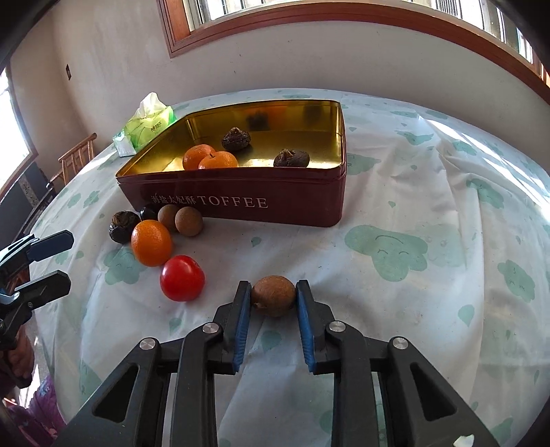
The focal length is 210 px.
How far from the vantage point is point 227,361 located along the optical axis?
0.065 meters

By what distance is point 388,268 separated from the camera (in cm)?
12.7

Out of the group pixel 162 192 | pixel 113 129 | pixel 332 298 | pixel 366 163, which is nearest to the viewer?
pixel 332 298

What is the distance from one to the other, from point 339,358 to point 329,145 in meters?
0.240

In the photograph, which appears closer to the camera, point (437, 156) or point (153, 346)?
point (153, 346)

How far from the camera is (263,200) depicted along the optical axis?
0.503ft

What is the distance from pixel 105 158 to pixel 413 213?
0.667 meters

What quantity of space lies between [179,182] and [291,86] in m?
0.622

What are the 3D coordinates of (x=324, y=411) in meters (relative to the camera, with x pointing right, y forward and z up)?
(0.027, 0.079, -0.092)

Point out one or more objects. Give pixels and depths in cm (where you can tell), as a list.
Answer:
- red toffee tin [241,199]: 15.8 cm
- green tissue pack [146,125]: 33.8 cm
- red tomato [182,277]: 12.2 cm
- wooden chair [74,160]
- brown round fruit [273,295]: 10.8 cm

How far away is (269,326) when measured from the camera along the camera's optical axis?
0.380 feet

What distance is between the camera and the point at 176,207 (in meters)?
0.173

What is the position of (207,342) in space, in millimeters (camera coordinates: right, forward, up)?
(-25, 70, -41)

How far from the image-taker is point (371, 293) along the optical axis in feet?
0.390

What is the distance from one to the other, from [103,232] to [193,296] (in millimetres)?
174

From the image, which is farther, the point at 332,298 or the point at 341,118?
the point at 341,118

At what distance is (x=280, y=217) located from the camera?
0.163 metres

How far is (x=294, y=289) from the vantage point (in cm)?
11.4
